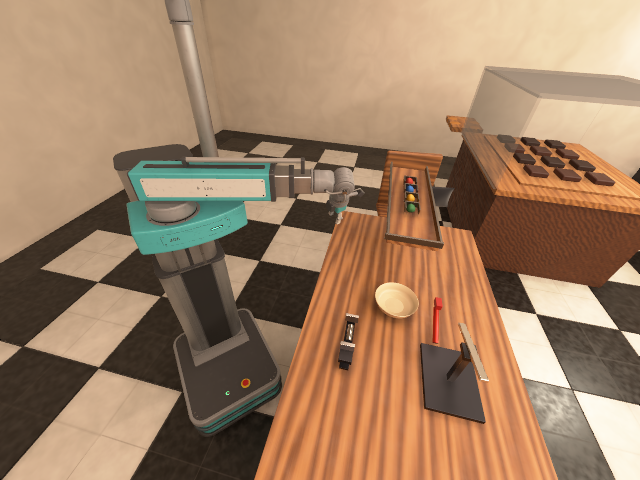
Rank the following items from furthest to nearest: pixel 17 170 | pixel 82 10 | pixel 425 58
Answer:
pixel 425 58 → pixel 82 10 → pixel 17 170

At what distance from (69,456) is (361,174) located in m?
3.939

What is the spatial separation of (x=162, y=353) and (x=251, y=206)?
1892 mm

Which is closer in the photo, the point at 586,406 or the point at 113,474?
the point at 113,474

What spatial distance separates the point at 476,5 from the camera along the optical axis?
3622 millimetres

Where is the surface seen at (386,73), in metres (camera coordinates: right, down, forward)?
(1.053, -2.636, 4.307)

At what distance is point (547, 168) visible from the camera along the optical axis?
2440 millimetres

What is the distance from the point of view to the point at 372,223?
68.84 inches

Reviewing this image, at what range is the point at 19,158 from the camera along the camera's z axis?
243.4cm

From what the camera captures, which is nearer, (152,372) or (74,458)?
(74,458)

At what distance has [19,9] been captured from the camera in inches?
89.29

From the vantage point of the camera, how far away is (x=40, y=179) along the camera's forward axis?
261.5 cm

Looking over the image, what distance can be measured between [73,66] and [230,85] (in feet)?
8.556

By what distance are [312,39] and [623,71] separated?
171.54 inches

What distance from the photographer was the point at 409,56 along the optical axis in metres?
4.112

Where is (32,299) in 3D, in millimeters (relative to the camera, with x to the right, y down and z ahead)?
(-2254, 467, 2133)

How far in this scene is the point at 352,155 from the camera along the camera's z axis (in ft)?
15.392

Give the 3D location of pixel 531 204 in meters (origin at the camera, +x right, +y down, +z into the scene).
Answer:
(1.682, -0.282, 2.164)

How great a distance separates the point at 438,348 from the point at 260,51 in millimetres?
5154

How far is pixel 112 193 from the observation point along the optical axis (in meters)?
3.373

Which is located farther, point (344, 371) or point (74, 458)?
point (74, 458)

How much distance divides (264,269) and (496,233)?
208.2cm

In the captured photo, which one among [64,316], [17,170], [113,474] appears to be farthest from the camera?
[17,170]
